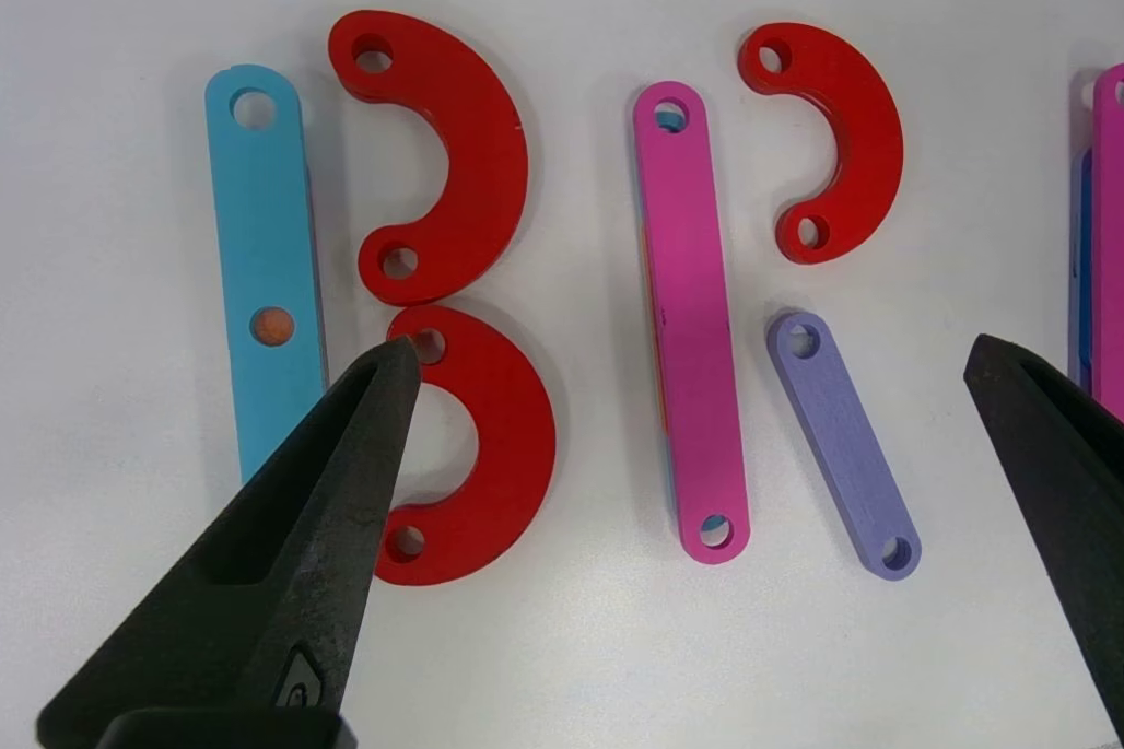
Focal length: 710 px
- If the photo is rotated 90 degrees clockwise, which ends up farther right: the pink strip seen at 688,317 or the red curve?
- the red curve
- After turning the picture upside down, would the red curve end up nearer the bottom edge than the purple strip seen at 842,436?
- yes
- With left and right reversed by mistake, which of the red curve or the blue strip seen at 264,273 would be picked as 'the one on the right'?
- the blue strip
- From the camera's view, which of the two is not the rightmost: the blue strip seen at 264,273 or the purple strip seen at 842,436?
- the blue strip
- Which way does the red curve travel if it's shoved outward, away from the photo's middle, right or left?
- right
